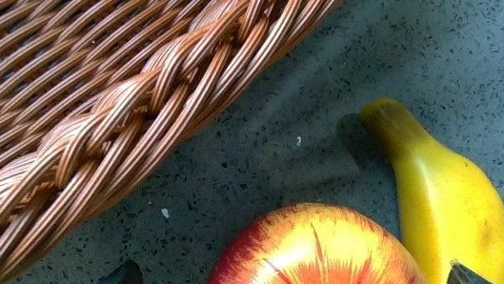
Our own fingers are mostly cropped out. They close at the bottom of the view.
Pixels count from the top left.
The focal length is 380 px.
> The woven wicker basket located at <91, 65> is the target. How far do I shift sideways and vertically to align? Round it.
Left: 7 cm, up: 4 cm.
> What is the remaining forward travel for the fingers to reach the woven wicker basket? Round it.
6 cm.
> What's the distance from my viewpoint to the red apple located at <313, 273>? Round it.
10 cm.
